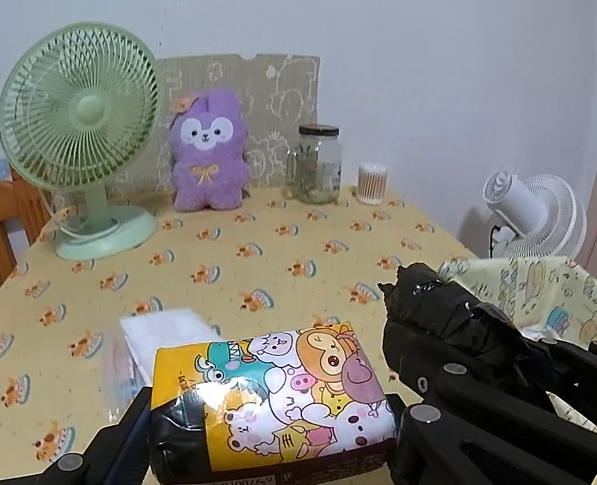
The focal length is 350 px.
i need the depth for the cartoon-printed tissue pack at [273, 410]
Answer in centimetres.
Roughly 9 cm from the viewpoint.
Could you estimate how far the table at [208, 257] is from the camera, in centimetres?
Looks like 45 cm.
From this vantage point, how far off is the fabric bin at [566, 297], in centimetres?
Around 29 cm.
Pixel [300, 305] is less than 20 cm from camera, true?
No
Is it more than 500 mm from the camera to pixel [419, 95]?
Yes
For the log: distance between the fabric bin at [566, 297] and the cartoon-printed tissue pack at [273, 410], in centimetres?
About 35 cm, straight-line.
